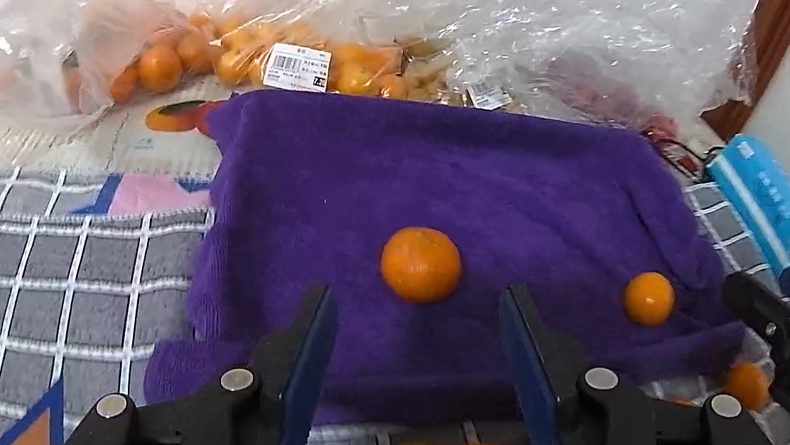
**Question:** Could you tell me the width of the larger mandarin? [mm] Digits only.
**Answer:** 43

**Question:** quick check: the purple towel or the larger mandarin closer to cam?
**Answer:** larger mandarin

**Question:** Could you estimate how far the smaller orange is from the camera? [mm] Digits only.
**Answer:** 238

